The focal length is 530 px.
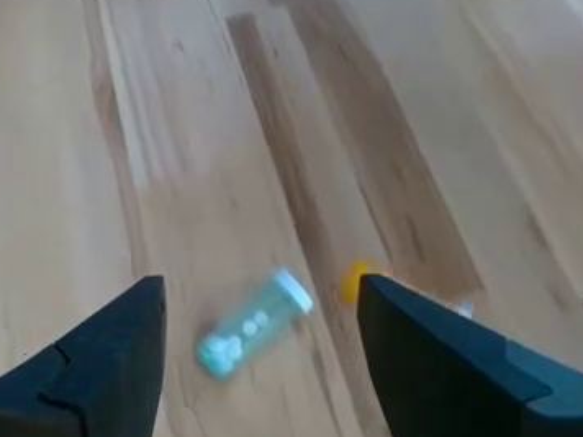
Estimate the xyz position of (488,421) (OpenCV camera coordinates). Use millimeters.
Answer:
(24, 25, 68)

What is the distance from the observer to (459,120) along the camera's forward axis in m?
0.340

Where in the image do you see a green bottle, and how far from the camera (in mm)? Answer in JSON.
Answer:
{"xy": [253, 324], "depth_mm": 283}

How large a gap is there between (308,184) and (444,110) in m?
0.098

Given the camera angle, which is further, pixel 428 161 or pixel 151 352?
pixel 428 161

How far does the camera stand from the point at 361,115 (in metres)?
0.341

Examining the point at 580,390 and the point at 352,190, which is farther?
the point at 352,190

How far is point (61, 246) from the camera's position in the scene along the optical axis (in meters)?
0.306

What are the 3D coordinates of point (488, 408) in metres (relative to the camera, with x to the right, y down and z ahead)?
(0.024, 0.023, 0.068)

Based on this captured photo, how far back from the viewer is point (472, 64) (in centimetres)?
35.6

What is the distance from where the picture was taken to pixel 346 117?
340 mm

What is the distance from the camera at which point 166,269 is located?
30.2cm

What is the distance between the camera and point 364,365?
284mm

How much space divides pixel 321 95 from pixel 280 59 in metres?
0.040

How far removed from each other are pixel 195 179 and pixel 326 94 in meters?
0.102

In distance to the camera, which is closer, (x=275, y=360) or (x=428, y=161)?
(x=275, y=360)

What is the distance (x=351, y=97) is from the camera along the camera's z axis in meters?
0.346

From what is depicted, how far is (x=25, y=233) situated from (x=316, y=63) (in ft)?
0.717
